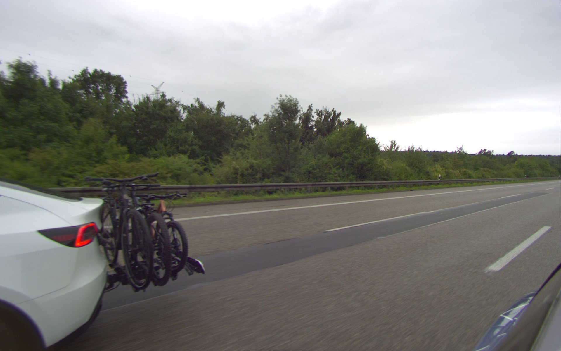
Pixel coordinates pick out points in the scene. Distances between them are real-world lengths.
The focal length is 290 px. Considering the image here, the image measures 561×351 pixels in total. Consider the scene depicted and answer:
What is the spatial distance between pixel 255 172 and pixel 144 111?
89.1 ft

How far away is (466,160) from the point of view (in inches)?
2178

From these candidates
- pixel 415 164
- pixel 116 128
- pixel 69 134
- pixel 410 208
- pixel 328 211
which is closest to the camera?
pixel 328 211

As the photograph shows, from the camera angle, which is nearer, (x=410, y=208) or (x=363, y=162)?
(x=410, y=208)

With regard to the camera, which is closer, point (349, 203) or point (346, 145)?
point (349, 203)

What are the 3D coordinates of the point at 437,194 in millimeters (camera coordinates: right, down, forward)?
(11259, 1500, 20275)

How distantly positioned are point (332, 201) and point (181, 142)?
3067 centimetres

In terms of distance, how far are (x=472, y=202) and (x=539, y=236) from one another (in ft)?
28.1

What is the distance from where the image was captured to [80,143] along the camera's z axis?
15230 millimetres

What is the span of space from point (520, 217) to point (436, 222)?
3829 mm

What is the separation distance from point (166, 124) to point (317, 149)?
24398mm

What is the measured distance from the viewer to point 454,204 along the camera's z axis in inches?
549

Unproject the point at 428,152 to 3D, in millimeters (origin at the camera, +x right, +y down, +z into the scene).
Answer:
(19232, -2377, 36665)

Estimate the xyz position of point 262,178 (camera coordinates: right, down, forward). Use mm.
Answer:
(-1096, 503, 22464)

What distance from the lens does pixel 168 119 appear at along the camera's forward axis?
42.7m

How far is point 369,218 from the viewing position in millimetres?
9302

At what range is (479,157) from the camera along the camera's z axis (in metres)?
57.3

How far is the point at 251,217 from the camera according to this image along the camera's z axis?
9.48 m

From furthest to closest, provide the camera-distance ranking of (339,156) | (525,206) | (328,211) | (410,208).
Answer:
(339,156) → (525,206) → (410,208) → (328,211)

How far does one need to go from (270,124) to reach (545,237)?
55.4 feet

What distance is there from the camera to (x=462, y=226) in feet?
26.5

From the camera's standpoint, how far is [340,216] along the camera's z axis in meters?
9.71

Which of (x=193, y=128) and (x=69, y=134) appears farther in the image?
(x=193, y=128)
